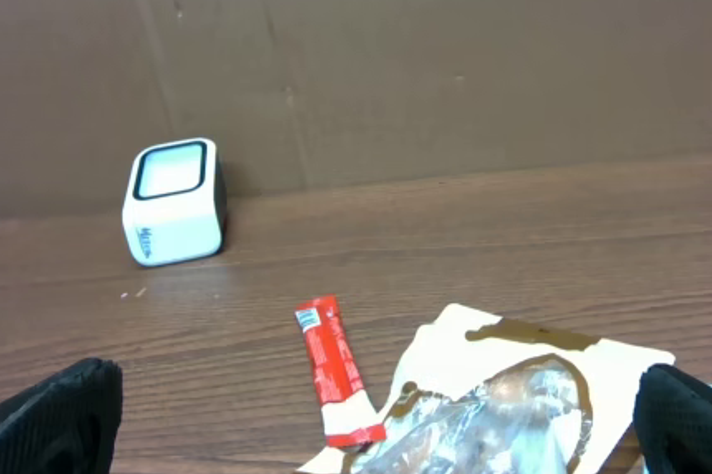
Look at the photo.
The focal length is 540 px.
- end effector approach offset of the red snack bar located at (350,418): 16 centimeters
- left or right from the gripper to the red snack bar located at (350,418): Left
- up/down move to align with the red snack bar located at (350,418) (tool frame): Down 18 centimeters
